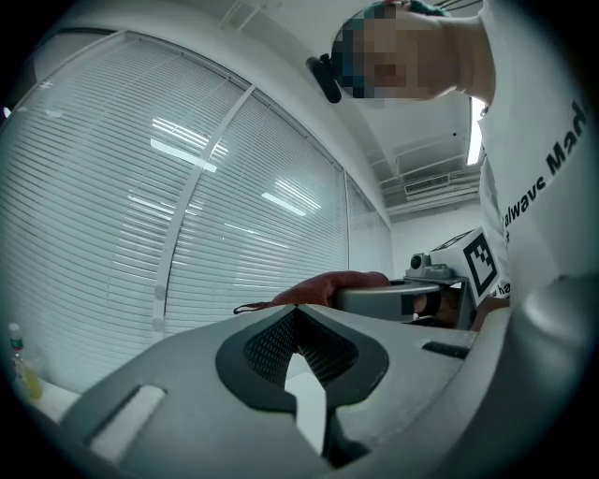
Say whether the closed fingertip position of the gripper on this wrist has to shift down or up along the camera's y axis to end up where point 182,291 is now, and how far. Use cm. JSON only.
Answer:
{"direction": "down", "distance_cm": 11.3}

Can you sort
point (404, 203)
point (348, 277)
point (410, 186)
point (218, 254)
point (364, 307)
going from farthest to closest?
point (404, 203), point (410, 186), point (218, 254), point (348, 277), point (364, 307)

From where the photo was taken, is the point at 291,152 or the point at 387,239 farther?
the point at 387,239

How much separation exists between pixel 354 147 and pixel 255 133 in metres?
1.757

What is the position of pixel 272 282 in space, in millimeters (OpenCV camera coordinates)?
(-117, 190, 581)

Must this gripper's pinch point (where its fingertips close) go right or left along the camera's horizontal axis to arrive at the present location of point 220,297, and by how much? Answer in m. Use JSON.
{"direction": "left", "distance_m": 0.283}

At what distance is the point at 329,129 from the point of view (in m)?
1.276

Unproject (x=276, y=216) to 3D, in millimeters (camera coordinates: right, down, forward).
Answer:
(-111, -99, 650)

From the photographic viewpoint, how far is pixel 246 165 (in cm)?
57.2

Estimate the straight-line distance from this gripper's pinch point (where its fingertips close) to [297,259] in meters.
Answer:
0.589

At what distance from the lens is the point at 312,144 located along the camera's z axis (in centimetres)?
99.6

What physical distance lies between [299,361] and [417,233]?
10.794 feet

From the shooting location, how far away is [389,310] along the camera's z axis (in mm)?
112

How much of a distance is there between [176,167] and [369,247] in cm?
167.1

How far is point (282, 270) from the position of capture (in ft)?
2.050

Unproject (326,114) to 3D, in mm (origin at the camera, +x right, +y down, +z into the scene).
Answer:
(299, -1432, 1321)

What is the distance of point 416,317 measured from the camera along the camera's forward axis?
104mm

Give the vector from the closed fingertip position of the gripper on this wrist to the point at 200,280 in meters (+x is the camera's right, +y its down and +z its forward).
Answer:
(-0.332, 0.086, 0.285)

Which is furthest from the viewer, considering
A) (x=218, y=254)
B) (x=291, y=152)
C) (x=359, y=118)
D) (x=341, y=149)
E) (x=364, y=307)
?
(x=359, y=118)

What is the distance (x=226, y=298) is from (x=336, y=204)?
95.0 centimetres

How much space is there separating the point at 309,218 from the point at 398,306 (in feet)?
2.379

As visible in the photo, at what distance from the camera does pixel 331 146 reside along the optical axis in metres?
1.213

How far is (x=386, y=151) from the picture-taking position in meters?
1.977

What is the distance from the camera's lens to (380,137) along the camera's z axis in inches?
70.24

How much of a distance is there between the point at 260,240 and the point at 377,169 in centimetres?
298.5

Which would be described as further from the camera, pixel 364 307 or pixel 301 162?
pixel 301 162
